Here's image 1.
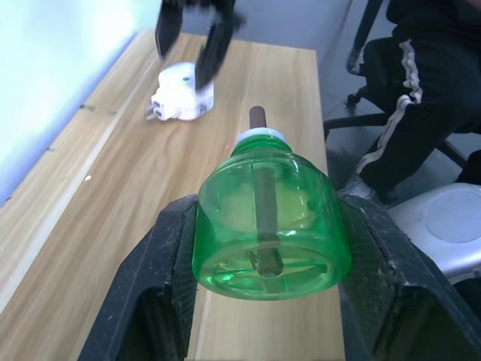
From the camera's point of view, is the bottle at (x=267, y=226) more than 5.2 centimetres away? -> Yes
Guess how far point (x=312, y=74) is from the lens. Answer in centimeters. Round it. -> Looks like 45 centimetres.
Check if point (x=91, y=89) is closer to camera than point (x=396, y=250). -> No
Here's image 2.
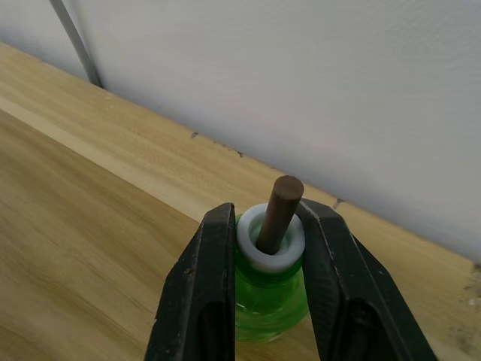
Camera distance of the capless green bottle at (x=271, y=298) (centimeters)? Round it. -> 9 centimetres, roughly.
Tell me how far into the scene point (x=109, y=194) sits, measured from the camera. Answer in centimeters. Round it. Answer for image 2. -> Close to 17 centimetres.
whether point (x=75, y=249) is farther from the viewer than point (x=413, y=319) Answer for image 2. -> Yes
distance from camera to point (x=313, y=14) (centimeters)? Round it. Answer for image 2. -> Maybe 15 centimetres.
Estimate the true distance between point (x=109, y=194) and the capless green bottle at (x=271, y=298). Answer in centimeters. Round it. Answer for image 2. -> Somewhere around 12 centimetres.
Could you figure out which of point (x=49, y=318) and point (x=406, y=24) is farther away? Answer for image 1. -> Point (x=406, y=24) is the farther one.
